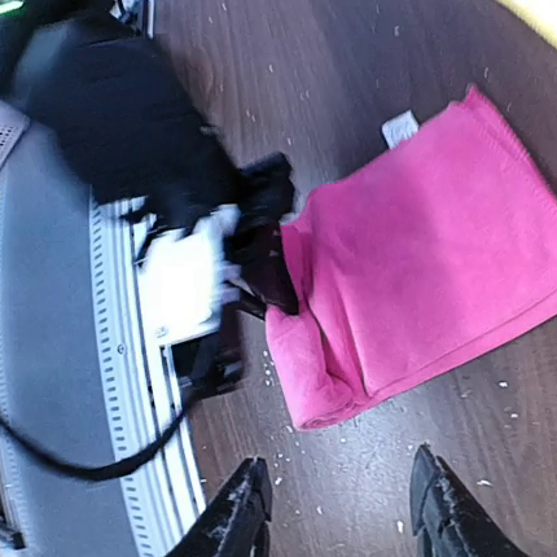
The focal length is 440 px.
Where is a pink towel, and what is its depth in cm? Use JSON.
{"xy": [438, 253], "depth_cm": 27.6}
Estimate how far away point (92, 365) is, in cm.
43.9
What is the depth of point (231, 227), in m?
0.230
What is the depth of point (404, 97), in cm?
32.1
